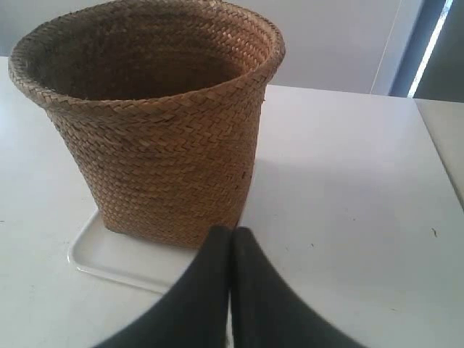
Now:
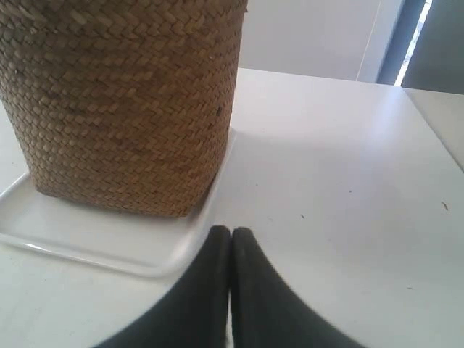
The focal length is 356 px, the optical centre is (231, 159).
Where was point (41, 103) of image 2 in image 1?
[115, 185]
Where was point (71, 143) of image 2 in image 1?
[136, 208]
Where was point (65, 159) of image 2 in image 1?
[131, 216]
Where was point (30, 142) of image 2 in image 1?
[104, 203]
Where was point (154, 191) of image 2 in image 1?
[196, 236]
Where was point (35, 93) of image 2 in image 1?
[110, 179]
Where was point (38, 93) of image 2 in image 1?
[113, 179]
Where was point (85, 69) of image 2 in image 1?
[147, 169]
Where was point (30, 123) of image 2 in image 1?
[105, 193]
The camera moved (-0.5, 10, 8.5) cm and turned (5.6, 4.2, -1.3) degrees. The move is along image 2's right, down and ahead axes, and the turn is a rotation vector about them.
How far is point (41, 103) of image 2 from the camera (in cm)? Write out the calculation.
Same point in image 1: (115, 185)
Lens distortion: small
With the camera's turn undone = (115, 185) rotated by (-5.6, -4.2, 1.3) degrees = (83, 219)
Disparity in y = 219 - 103 = 116 px
Pixels from centre = 219 - 159 = 60 px
Depth = (focal length × move down - pixels from centre × move ahead) / disparity = (356 × 10 - 60 × 8.5) / 116 = (3560 - 510) / 116 = 3050 / 116 = 26.3 cm
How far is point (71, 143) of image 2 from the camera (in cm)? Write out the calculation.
Same point in image 1: (136, 208)
Lens distortion: small
With the camera's turn undone = (136, 208) rotated by (-5.6, -4.2, 1.3) degrees = (104, 243)
Disparity in y = 243 - 143 = 100 px
Pixels from centre = 243 - 159 = 84 px
Depth = (focal length × move down - pixels from centre × move ahead) / disparity = (356 × 10 - 84 × 8.5) / 100 = (3560 - 714) / 100 = 2846 / 100 = 28.5 cm
